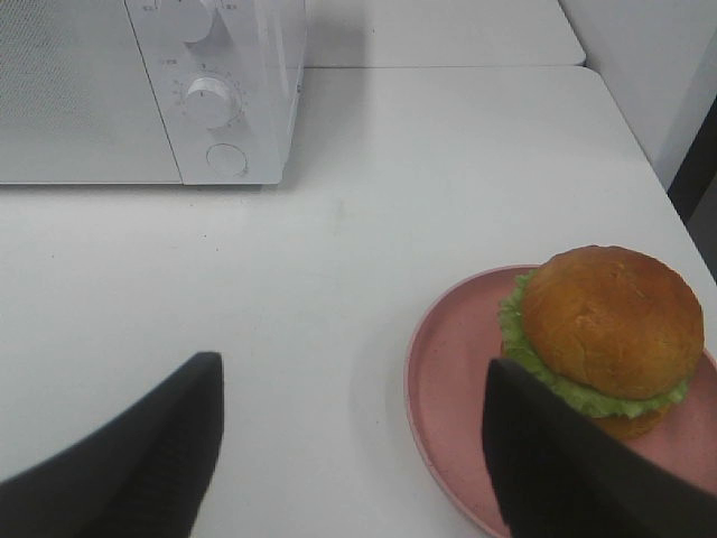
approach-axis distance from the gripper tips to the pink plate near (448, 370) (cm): 23
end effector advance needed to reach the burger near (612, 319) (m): 0.18
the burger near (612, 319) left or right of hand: right
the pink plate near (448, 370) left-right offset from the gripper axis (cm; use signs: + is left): -7
